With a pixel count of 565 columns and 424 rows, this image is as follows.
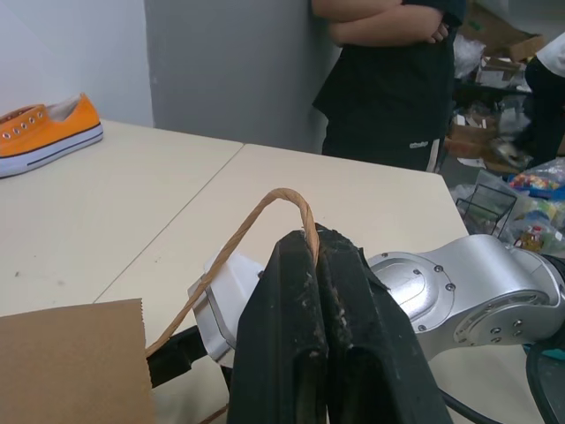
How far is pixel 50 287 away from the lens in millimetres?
317

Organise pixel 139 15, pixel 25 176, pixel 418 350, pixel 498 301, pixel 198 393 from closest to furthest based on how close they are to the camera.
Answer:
pixel 418 350, pixel 498 301, pixel 198 393, pixel 25 176, pixel 139 15

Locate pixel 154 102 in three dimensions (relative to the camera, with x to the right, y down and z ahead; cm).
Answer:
(-35.7, -31.3, 97.1)

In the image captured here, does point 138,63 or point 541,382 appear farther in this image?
point 138,63

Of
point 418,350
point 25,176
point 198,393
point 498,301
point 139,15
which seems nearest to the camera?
point 418,350

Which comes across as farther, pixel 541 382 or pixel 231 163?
pixel 231 163

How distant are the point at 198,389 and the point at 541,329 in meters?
0.23

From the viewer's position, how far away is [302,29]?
3.057 feet

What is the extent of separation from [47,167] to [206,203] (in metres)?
0.26

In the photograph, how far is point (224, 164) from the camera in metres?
0.58

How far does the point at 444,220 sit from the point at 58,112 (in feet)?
2.10

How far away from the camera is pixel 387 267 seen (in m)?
0.20

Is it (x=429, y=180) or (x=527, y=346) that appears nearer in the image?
(x=527, y=346)

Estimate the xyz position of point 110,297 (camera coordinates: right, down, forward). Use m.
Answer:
(-0.155, 0.076, 0.313)

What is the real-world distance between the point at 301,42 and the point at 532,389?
3.111ft

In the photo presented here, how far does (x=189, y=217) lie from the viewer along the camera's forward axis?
43.5cm

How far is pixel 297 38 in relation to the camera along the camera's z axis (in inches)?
37.03

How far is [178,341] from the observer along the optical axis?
0.18m

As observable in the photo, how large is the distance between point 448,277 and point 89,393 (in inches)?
7.18

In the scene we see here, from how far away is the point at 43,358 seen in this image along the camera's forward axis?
0.417 feet

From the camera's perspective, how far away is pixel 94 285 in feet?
1.06

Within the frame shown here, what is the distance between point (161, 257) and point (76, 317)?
9.00 inches

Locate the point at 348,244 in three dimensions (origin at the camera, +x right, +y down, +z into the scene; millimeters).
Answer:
(15, 7, 81)
